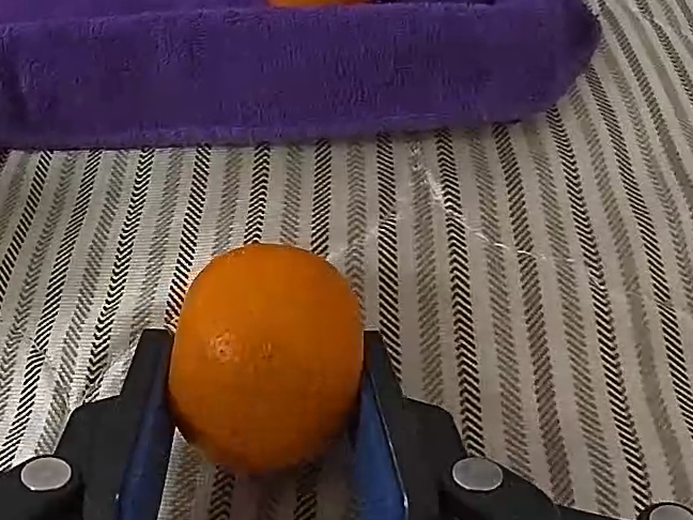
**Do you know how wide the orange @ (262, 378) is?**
Approximately 3.0 centimetres.

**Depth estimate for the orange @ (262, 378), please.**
Roughly 9.6 centimetres.

